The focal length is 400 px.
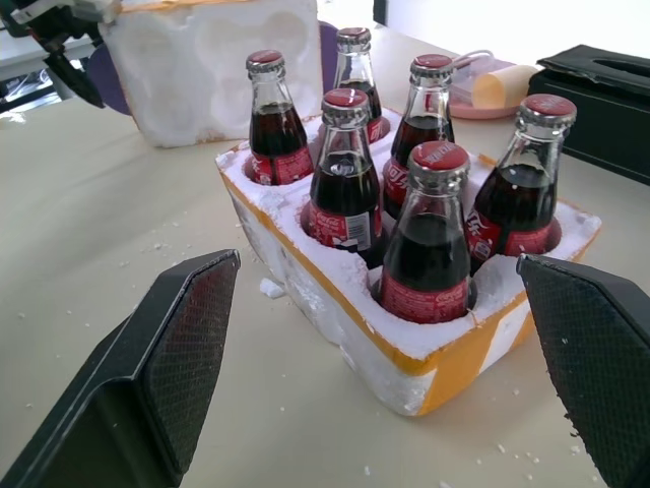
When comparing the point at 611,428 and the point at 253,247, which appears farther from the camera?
the point at 253,247

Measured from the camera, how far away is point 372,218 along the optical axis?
0.262 metres

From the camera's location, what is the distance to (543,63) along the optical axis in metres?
0.477

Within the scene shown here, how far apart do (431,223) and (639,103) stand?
0.390 meters

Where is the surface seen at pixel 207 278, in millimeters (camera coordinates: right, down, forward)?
(-23, 7, 82)

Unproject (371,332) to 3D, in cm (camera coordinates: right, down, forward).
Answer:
(2.7, 4.8, 21.3)

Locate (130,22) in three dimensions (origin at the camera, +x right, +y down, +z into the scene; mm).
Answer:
(-214, -249, 448)

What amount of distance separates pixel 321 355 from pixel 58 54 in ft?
1.480

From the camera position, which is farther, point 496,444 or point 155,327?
point 496,444

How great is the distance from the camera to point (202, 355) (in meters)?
0.077

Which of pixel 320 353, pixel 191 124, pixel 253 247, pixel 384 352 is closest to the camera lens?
pixel 384 352

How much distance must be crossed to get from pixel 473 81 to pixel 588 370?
617 millimetres

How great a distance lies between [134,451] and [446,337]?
166 millimetres

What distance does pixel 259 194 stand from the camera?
0.298 meters

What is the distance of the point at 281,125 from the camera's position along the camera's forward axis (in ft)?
0.978

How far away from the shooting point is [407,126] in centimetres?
27.9

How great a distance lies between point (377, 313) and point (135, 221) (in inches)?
13.73

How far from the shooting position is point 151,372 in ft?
0.195

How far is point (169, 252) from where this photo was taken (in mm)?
413

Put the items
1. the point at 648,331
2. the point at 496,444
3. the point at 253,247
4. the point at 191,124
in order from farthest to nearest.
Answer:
the point at 191,124 > the point at 253,247 > the point at 496,444 > the point at 648,331

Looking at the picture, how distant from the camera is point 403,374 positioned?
0.209m

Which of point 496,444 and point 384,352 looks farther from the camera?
point 496,444
